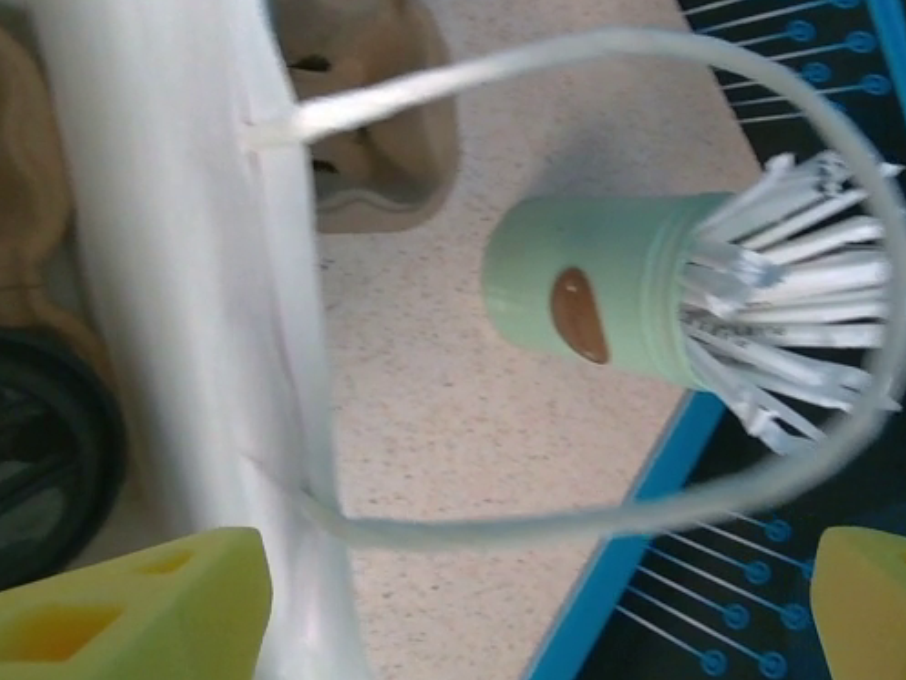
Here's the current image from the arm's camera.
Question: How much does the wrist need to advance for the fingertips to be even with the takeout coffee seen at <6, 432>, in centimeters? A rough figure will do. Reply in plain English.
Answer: The forward distance from the fingertips along the tool axis to the takeout coffee seen at <6, 432> is 11 centimeters.

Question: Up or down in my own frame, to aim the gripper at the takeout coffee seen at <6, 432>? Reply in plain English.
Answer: To aim directly at the takeout coffee seen at <6, 432>, the end effector must shift, in its own frame, down.

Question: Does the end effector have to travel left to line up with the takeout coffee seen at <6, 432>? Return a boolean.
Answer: true

